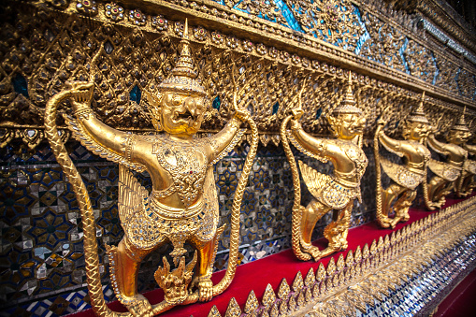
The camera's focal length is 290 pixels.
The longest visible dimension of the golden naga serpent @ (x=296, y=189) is 2.9 feet.
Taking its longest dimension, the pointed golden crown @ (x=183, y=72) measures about 0.8 feet.
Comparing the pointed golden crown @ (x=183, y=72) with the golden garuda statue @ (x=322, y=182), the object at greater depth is the golden garuda statue.
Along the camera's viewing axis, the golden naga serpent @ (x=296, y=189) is 4.8 feet out.
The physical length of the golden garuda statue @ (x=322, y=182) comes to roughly 3.2 feet.
